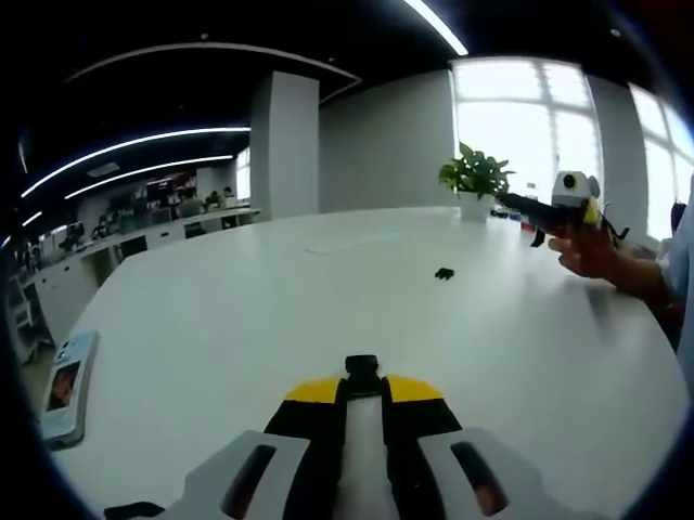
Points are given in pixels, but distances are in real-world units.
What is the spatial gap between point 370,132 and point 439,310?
2906 millimetres

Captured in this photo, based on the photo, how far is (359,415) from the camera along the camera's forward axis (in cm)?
8.9

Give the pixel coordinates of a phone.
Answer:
[67,385]

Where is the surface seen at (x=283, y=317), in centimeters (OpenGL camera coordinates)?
(-6.0, -3.9, -18.0)

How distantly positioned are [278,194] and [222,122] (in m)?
2.730

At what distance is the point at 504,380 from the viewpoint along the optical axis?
0.101 meters

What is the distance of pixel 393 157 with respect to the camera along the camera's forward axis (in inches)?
94.44

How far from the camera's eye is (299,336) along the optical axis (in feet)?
0.512

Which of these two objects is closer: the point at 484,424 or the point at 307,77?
the point at 484,424

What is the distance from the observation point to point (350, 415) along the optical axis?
3.51 inches

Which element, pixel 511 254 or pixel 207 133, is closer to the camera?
pixel 511 254

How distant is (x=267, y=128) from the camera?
6.681 feet

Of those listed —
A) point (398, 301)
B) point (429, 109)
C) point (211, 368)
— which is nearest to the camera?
point (211, 368)

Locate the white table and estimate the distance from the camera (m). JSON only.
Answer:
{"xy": [249, 313], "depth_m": 0.183}

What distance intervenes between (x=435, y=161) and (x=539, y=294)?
227.2 centimetres

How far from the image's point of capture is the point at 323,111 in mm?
2924

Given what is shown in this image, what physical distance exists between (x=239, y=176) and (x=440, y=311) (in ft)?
18.909

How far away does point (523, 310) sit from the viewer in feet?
0.598

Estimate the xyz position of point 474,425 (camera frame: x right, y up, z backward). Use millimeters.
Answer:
(55, -71, -78)

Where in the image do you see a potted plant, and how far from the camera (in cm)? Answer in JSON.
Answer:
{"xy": [474, 180], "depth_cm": 83.4}
